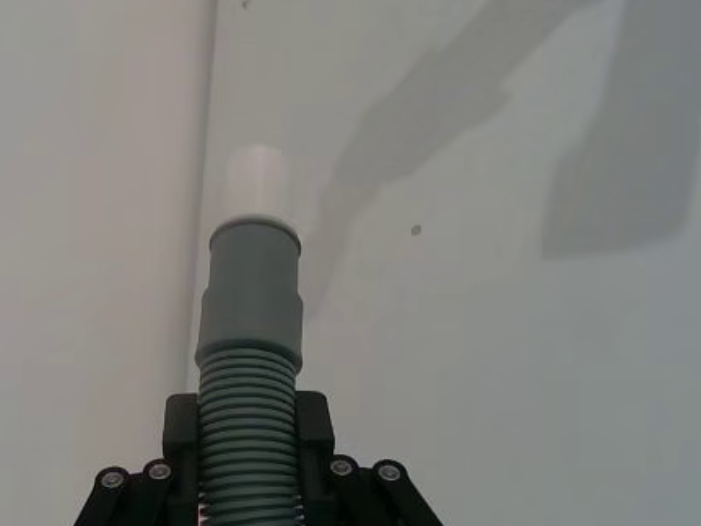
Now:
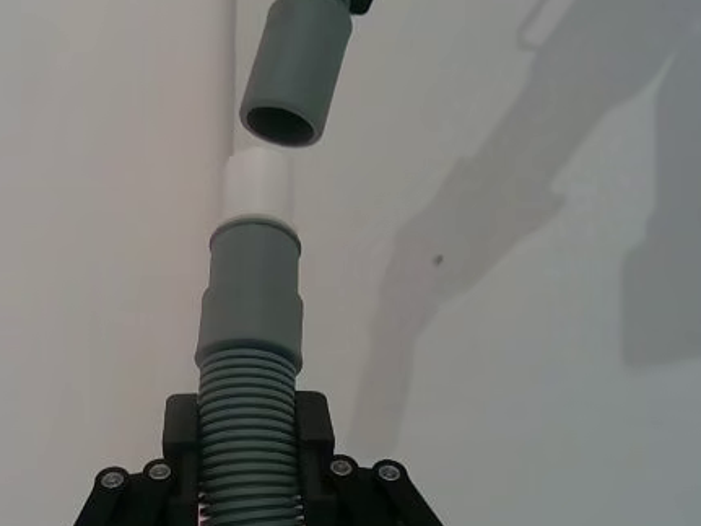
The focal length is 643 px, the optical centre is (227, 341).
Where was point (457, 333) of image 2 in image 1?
[435, 304]
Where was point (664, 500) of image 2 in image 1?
[631, 480]
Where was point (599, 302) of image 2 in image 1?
[580, 281]
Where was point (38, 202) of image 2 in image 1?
[4, 140]
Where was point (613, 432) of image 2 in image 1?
[586, 411]
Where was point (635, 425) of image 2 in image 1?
[608, 405]
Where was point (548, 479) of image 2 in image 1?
[518, 454]
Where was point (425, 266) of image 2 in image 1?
[406, 235]
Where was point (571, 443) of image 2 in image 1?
[543, 420]
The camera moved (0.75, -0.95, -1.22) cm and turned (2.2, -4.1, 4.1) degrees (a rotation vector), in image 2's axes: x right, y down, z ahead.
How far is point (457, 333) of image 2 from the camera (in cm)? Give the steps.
Same point in image 1: (435, 304)
Lens distortion: small
Corrected for the turn = (435, 304) rotated by (-2.2, 4.1, -4.1) degrees = (484, 311)
Parallax in x = 484 - 457 = 27 px
Pixels from centre = 484 - 227 = 257 px
Depth = (focal length * move right - pixels from centre * move ahead) / parallax = (643 * 0.75 - 257 * (-1.22)) / 27 = (482.25 - (-313.54)) / 27 = 795.79 / 27 = 29.5 cm
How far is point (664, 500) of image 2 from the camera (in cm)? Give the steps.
Same point in image 1: (631, 480)
Lens distortion: small
Corrected for the turn = (631, 480) rotated by (-2.2, 4.1, -4.1) degrees = (713, 481)
Parallax in x = 713 - 664 = 49 px
Pixels from centre = 713 - 227 = 486 px
Depth = (focal length * move right - pixels from centre * move ahead) / parallax = (643 * 0.75 - 486 * (-1.22)) / 49 = (482.25 - (-592.92)) / 49 = 1075.17 / 49 = 21.9 cm
